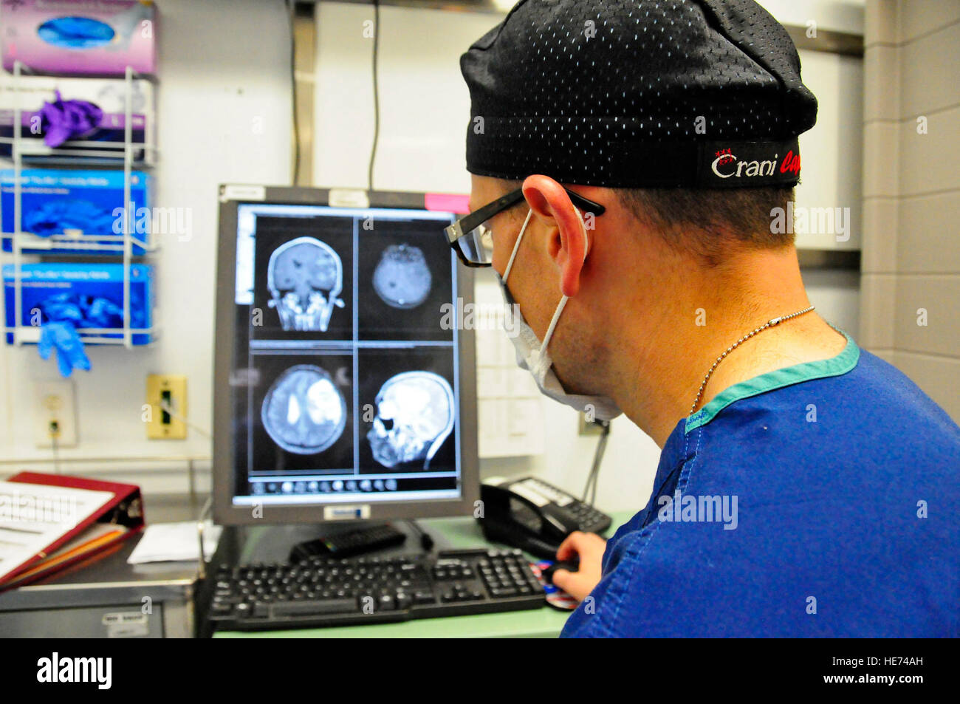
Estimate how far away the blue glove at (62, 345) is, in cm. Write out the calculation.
Edge pixels: (65, 321), (65, 377)
Real size ≈ 11.3 cm
Size in pixels = 377 - 321 = 56 px
Focal length ≈ 690 px
Depth = focal length · real size / size in pixels = 690 · 11.3 / 56 = 139.2 cm
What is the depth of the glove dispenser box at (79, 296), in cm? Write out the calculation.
Edge pixels: (3, 304), (152, 304)
Real size ≈ 30.9 cm
Size in pixels = 152 - 3 = 149 px
Depth = focal length · real size / size in pixels = 690 · 30.9 / 149 = 143.1 cm
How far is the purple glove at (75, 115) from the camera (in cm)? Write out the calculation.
Edge pixels: (39, 114), (103, 114)
Real size ≈ 12.8 cm
Size in pixels = 103 - 39 = 64 px
Depth = focal length · real size / size in pixels = 690 · 12.8 / 64 = 138.0 cm
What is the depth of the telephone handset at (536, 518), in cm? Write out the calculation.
Edge pixels: (481, 484), (608, 528)
Real size ≈ 27.4 cm
Size in pixels = √((608 - 481)² + (528 - 484)²) = 134 px
Depth = focal length · real size / size in pixels = 690 · 27.4 / 134 = 141.1 cm
